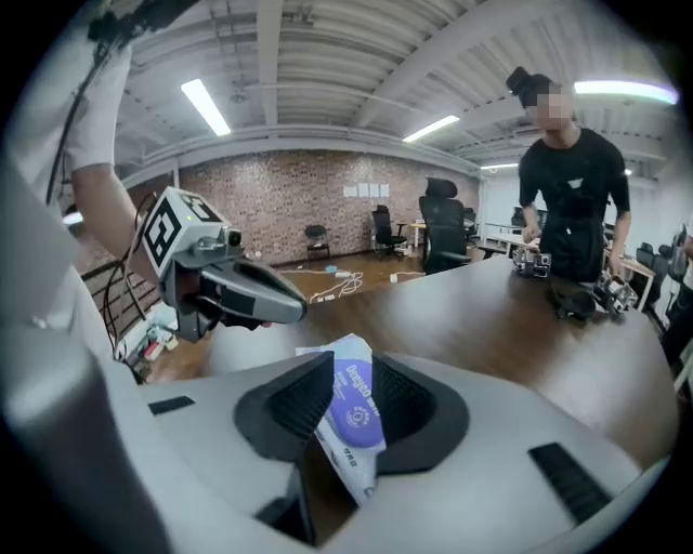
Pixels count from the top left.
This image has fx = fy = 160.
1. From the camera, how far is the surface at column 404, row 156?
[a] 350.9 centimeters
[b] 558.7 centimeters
[a]
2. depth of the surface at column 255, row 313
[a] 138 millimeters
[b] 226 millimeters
[a]
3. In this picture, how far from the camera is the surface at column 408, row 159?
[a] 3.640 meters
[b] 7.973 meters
[a]
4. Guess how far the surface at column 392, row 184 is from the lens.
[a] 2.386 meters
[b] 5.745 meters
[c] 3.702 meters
[c]
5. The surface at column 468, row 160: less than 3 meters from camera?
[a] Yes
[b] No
[b]
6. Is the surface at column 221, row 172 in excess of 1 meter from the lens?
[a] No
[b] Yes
[b]
